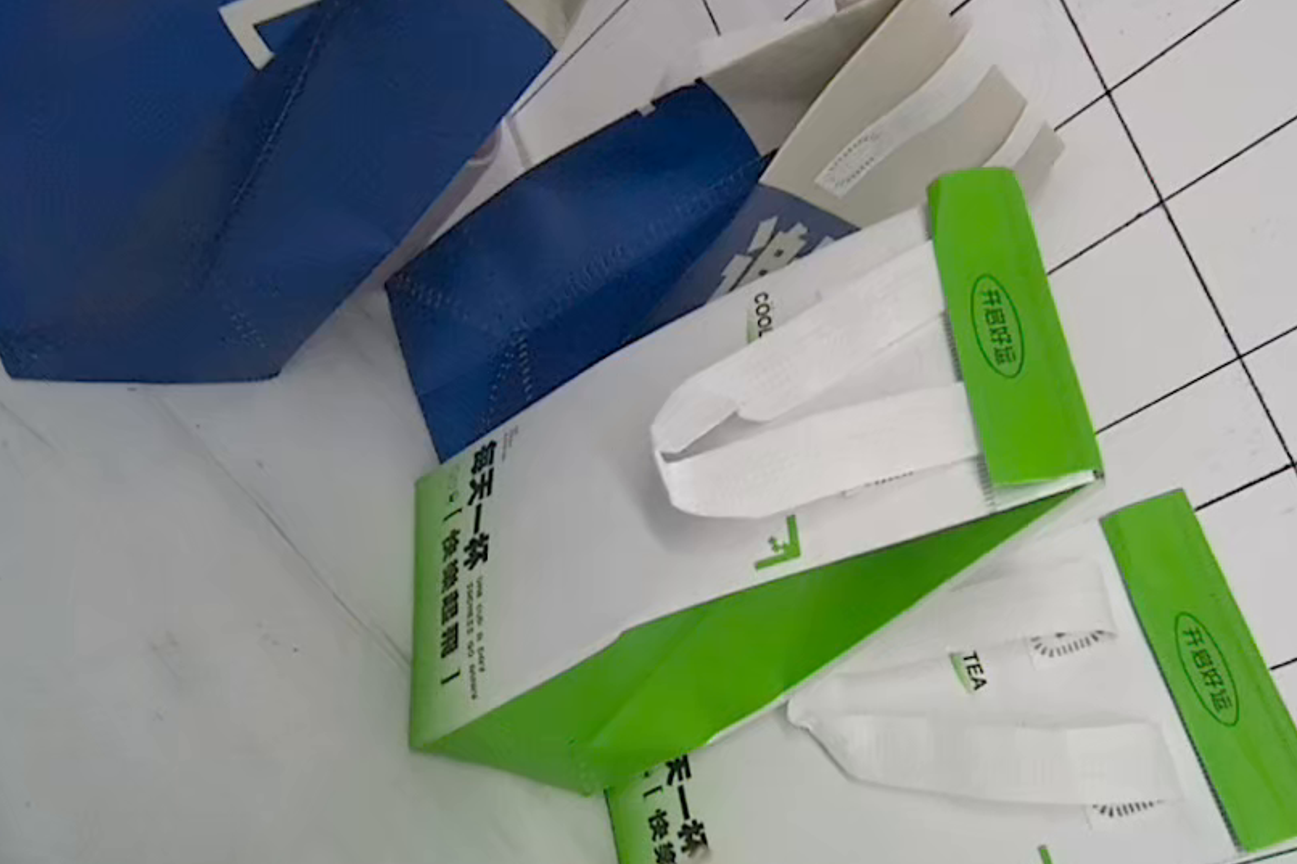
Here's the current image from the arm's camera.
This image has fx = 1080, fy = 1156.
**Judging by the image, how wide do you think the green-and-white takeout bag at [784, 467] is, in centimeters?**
roughly 13.2 cm

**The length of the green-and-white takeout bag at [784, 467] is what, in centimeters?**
roughly 26.6 cm

